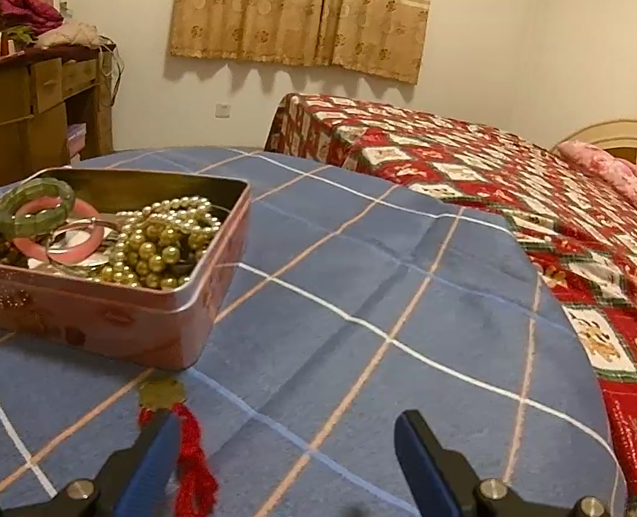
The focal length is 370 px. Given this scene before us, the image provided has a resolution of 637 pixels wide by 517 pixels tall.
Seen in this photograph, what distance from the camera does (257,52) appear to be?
6.310 feet

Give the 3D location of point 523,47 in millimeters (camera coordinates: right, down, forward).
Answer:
(1609, -1712, 2239)

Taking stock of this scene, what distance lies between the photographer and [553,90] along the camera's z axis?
2.141 meters

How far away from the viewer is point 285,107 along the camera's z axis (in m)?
1.338

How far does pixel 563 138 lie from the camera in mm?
2120

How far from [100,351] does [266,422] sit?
0.316 feet

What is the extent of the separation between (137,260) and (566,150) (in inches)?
86.01

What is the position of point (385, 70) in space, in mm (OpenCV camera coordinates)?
(447, -1230, 2169)

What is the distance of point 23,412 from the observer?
0.126 metres

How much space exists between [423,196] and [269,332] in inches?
10.81

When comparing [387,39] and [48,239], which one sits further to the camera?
[387,39]

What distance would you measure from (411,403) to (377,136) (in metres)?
0.674

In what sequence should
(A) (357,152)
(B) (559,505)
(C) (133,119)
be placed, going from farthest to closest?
(C) (133,119) > (A) (357,152) > (B) (559,505)

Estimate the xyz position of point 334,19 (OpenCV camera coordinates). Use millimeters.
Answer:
(132, -1453, 1899)

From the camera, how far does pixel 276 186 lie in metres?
0.392

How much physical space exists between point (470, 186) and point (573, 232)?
0.176 metres

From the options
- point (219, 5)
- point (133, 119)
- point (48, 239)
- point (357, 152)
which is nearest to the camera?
point (48, 239)

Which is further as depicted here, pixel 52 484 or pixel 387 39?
pixel 387 39

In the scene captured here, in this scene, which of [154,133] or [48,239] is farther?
[154,133]

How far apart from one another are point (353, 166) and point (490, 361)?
23.18 inches

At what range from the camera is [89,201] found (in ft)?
0.947

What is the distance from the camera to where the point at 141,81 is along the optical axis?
1.875 meters

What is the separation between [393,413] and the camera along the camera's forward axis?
0.170m
